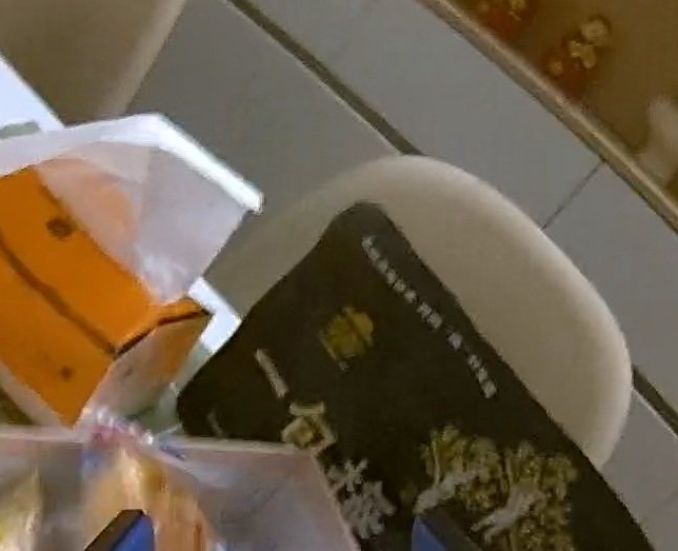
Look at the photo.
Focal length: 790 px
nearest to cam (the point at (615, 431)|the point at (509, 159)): The point at (615, 431)
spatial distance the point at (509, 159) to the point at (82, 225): 0.846 m
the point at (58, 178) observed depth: 0.369 m
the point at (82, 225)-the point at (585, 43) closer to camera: The point at (82, 225)
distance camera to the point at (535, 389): 0.722 m
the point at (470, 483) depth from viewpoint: 0.348 m
